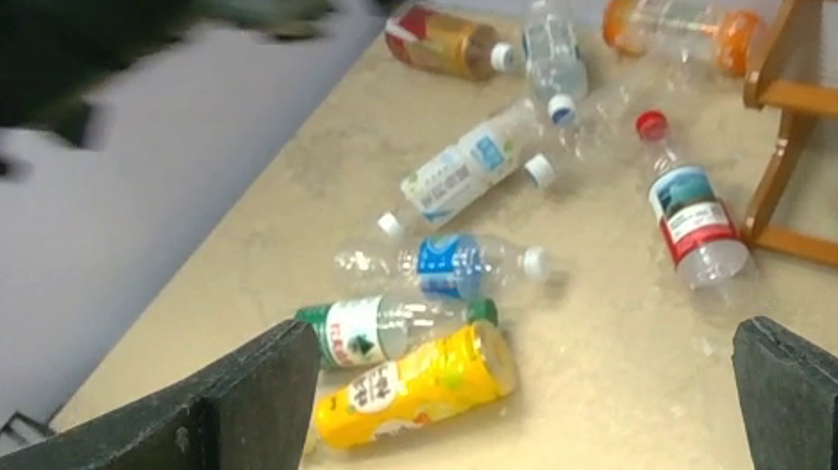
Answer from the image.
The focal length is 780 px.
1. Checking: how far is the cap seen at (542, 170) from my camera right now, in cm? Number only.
77.1
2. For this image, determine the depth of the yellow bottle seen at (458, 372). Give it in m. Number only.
0.641
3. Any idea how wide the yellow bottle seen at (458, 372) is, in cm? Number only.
5.9
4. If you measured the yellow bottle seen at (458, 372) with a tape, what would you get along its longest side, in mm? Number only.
182
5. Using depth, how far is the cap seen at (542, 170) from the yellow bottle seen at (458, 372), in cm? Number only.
23.3
